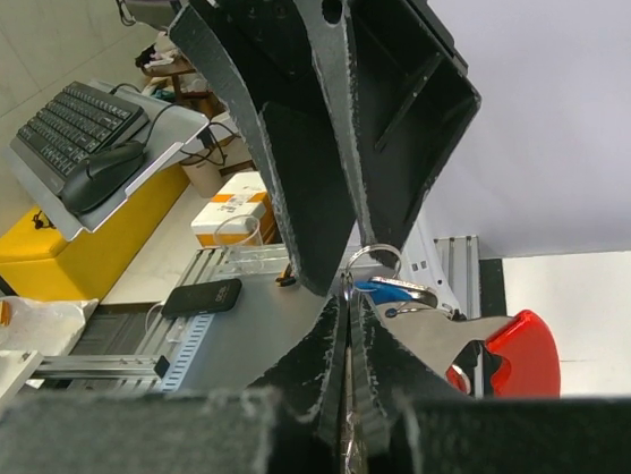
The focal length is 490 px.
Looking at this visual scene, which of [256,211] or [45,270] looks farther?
[45,270]

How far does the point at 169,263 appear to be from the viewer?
2.534 m

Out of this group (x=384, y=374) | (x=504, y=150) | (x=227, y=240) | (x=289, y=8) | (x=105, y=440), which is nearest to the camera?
(x=105, y=440)

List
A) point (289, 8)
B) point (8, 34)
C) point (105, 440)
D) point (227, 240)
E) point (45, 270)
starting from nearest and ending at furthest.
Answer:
point (105, 440) → point (289, 8) → point (227, 240) → point (45, 270) → point (8, 34)

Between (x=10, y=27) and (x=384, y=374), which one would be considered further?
(x=10, y=27)

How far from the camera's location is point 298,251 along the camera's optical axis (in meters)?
0.179

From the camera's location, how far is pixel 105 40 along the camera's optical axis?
3074mm

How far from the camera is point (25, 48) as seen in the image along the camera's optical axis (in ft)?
8.523

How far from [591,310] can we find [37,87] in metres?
2.851

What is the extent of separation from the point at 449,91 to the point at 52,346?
2437 mm

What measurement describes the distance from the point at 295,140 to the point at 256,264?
0.783 metres

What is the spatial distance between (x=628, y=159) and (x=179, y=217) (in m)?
2.527

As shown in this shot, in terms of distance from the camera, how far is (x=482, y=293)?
0.754 metres

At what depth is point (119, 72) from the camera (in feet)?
10.380

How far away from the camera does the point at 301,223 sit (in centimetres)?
18.4

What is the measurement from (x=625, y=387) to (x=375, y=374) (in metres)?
0.624

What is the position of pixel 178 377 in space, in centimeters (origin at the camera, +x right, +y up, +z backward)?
(-21.9, -22.6, -80.3)

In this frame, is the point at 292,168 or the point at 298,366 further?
the point at 292,168

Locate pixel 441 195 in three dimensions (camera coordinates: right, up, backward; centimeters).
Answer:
(21.5, 7.0, -81.9)

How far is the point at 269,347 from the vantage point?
0.795 metres

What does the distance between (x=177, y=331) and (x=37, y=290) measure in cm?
185.0

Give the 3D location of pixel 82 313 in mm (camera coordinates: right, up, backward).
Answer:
(-1080, -357, -2355)

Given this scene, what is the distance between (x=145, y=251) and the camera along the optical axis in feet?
8.857
